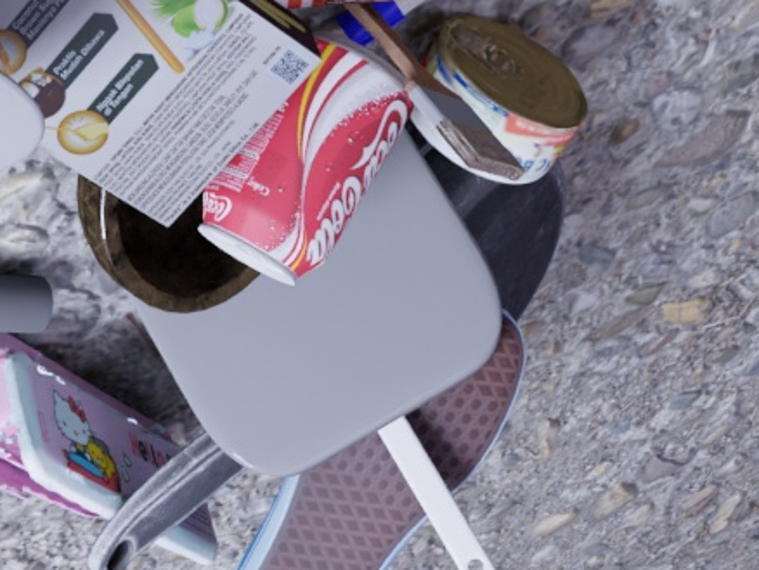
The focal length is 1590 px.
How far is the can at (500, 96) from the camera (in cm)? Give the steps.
Edge pixels: (442, 20), (554, 164)
Physical size ~ 9.2 cm
Size in pixels = sqrt((554 - 442)**2 + (164 - 20)**2) = 182 px
Depth = focal length * physical size / size in pixels = 1590 * 9.2 / 182 = 80.4 cm
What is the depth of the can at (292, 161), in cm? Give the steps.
Edge pixels: (373, 59), (238, 261)
Physical size ~ 11.1 cm
Size in pixels = sqrt((373 - 238)**2 + (261 - 59)**2) = 243 px
Depth = focal length * physical size / size in pixels = 1590 * 11.1 / 243 = 72.6 cm
